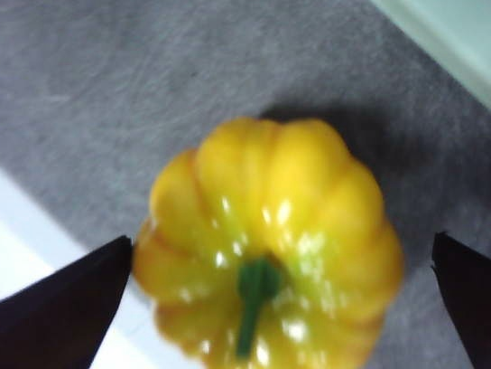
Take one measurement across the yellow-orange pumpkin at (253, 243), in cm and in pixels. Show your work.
Physical size ~ 7.6 cm
Opposite edges: (135, 243), (399, 243)
Size in pixels = 399 - 135 = 264 px
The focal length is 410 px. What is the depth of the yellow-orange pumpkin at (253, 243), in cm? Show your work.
Distance from the camera = focal length * physical size / size in pixels = 410 * 7.6 / 264 = 11.8 cm
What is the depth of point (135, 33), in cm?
16.1
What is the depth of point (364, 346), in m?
0.11
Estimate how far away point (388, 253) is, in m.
0.11
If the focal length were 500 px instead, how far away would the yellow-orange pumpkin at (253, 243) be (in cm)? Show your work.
Distance from the camera = focal length * physical size / size in pixels = 500 * 7.6 / 264 = 14.4 cm
